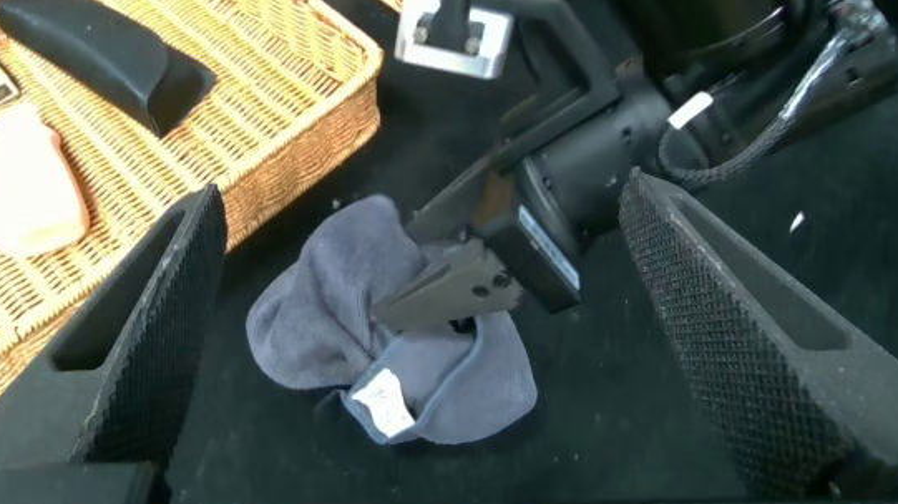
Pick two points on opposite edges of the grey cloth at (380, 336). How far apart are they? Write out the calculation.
Real size ≈ 13.4 cm
Endpoints: (299, 260), (486, 435)
Size in the image = sqrt((486 - 299)^2 + (435 - 260)^2) = 256 px
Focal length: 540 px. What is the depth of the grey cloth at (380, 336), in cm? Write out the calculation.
Distance from the camera = focal length * real size / size in the image = 540 * 13.4 / 256 = 28.3 cm
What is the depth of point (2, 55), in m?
0.438
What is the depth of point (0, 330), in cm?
32.7
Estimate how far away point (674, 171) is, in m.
0.195
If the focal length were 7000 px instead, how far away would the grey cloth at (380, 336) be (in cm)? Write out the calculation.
Distance from the camera = focal length * real size / size in the image = 7000 * 13.4 / 256 = 366.4 cm
